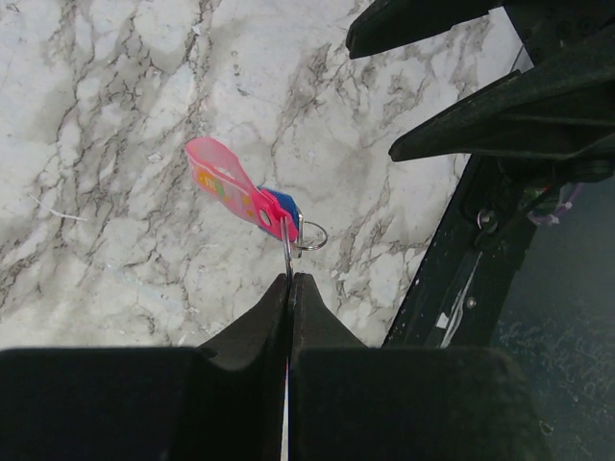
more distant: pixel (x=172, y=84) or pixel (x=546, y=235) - pixel (x=546, y=235)
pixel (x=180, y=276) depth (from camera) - 31.3 cm
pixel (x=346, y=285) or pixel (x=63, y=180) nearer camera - pixel (x=63, y=180)
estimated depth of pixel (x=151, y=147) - 31.1 cm
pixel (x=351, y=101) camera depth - 38.6 cm
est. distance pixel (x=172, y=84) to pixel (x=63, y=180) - 11.7 cm
